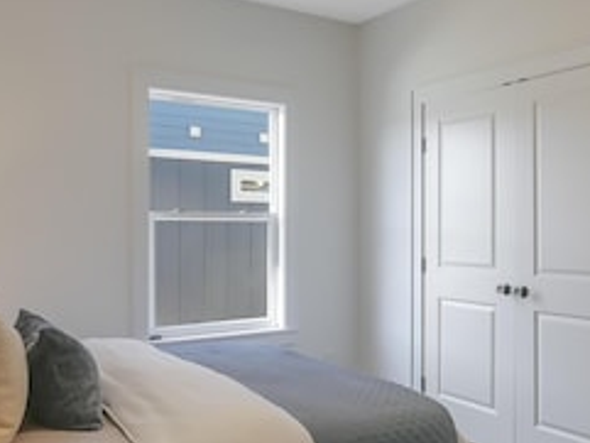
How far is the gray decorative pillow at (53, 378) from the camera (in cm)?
180.2
